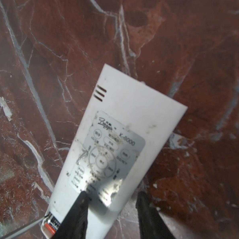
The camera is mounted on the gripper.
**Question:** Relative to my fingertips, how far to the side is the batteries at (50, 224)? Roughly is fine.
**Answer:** Approximately 5 cm to the left.

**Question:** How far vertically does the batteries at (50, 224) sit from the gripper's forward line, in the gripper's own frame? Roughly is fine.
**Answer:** That's 4 cm down, gripper frame.

